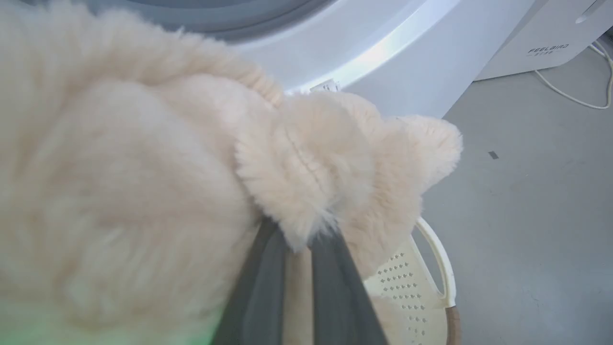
### Please tell me the depth of the spot at pixel (505, 125) as seen from the camera. Measure in centimetres. No need to be exact. Write numbers in words.
Fifty-eight centimetres.

### Please tell me the depth of the spot at pixel (233, 40) as seen from the camera. Measure in centimetres. No need to be exact. Write numbers in words.
Twenty centimetres.

### Please tell me the depth of the spot at pixel (476, 194) as seen from the camera. Measure in centimetres. No need to be exact. Write numbers in words.
Forty-eight centimetres.

### Please tell me the depth of the spot at pixel (482, 242) as seen from the camera. Measure in centimetres. No need to be exact. Write numbers in words.
Forty-three centimetres.

### Please tell me the depth of the spot at pixel (547, 141) as seen from the camera. Measure in centimetres. No need to be exact. Write numbers in words.
Fifty-six centimetres.

### Please tell me the depth of the spot at pixel (493, 294) as seen from the camera. Measure in centimetres. No need to be exact. Write numbers in words.
Thirty-nine centimetres.

### Measure the spot at pixel (505, 125) to the spot at pixel (550, 133), straight line. Measure in centimetres. No need to be exact. Write numbers in words.
Twelve centimetres.

